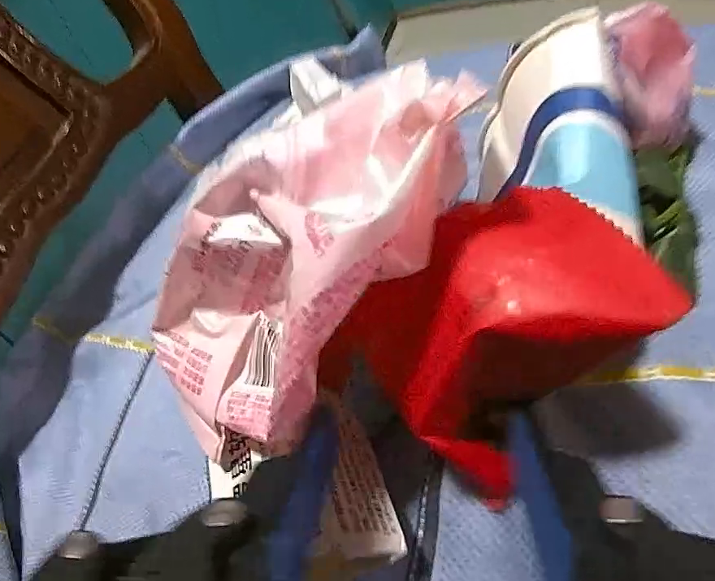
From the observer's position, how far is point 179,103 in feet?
1.142

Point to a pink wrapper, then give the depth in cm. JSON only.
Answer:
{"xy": [317, 219], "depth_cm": 9.8}

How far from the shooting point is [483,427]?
11.8 centimetres

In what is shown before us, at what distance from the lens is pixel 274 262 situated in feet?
0.405

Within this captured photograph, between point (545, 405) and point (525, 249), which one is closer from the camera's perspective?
point (525, 249)

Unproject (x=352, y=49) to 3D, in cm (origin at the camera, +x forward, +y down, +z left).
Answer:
(38.7, -20.2, 0.9)

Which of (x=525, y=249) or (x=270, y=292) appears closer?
(x=525, y=249)

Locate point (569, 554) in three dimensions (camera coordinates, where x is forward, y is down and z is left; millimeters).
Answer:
(63, 40, -31)

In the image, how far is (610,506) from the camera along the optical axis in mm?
72

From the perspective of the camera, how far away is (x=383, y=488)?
0.131 metres

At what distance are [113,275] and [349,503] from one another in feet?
0.840

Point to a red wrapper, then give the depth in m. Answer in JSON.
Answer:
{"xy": [528, 292], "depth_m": 0.091}

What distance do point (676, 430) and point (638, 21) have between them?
5.82 inches

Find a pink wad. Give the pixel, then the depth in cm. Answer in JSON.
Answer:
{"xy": [654, 73], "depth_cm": 15.6}

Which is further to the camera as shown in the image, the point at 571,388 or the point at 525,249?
the point at 571,388

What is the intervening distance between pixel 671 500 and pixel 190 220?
148mm

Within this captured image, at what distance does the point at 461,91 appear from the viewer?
9.6cm

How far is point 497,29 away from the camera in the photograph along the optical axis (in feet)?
4.118

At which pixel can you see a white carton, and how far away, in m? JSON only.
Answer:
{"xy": [361, 496], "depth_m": 0.127}

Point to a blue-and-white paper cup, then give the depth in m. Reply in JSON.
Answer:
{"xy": [577, 130], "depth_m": 0.118}

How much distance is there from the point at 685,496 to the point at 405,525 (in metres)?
0.081

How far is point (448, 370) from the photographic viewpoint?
103 mm
